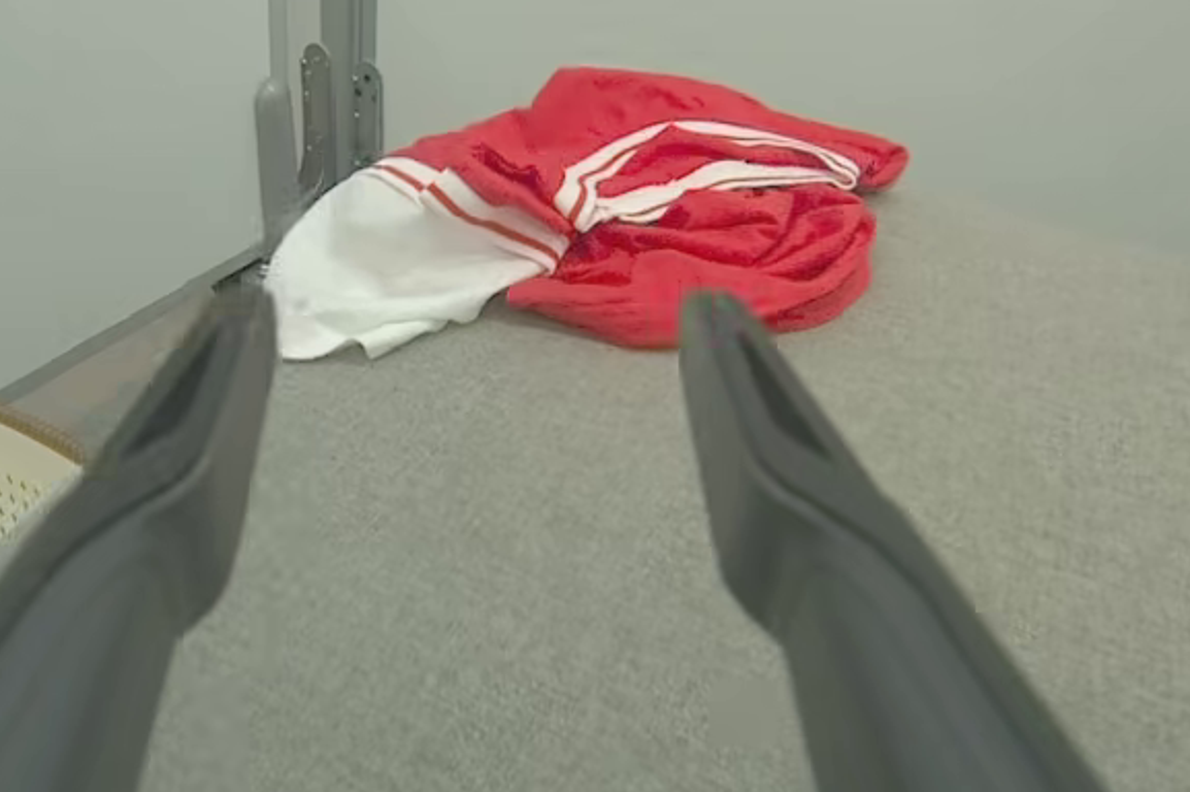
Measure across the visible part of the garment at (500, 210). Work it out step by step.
Physical size ≈ 24.8 cm
Edge pixels: (301, 218), (858, 198)
Apparent size = √((858 − 301)² + (218 − 198)²) = 557 px
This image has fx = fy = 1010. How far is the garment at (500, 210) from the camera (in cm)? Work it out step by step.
Depth = focal length × physical size ÷ apparent size = 1010 × 24.8 ÷ 557 = 45.0 cm
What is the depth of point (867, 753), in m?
0.07
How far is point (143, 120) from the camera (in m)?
0.85
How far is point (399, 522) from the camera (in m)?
0.31
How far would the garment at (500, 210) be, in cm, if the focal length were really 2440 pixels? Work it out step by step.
Depth = focal length × physical size ÷ apparent size = 2440 × 24.8 ÷ 557 = 108.6 cm
